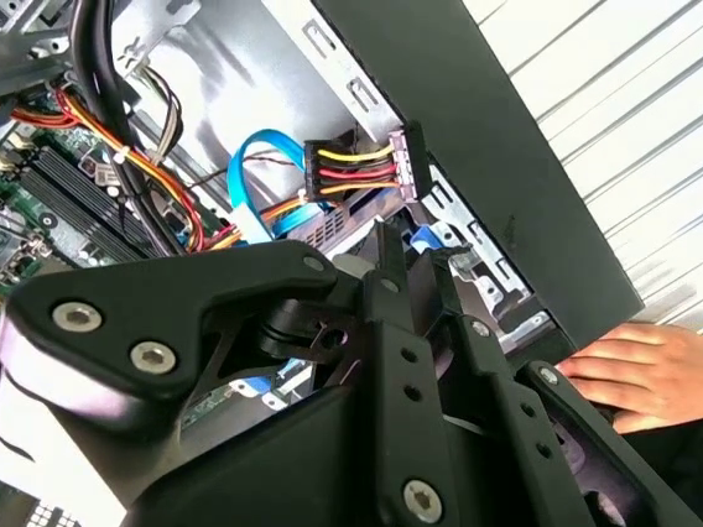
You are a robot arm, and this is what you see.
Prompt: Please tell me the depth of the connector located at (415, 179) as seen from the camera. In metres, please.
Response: About 0.161 m

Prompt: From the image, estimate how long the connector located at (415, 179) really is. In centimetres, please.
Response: About 2.3 cm

